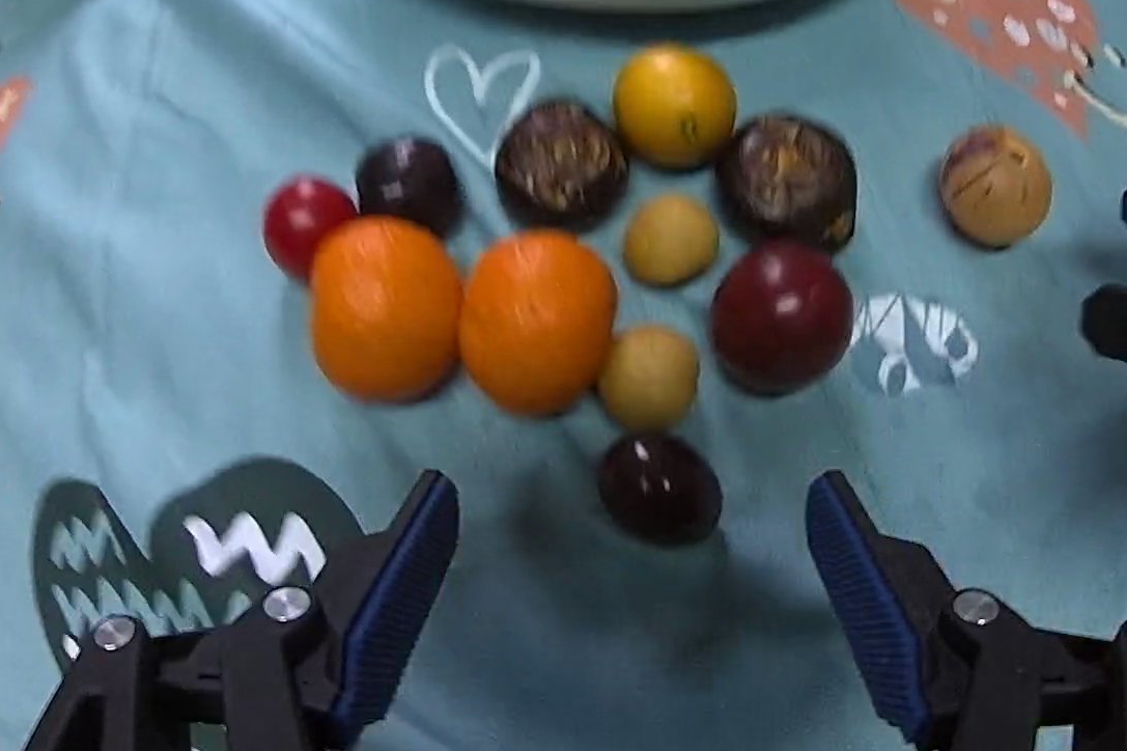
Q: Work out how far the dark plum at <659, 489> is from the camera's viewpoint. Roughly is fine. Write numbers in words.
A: fourteen centimetres
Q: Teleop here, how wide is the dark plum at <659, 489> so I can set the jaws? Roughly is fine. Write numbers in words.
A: three centimetres
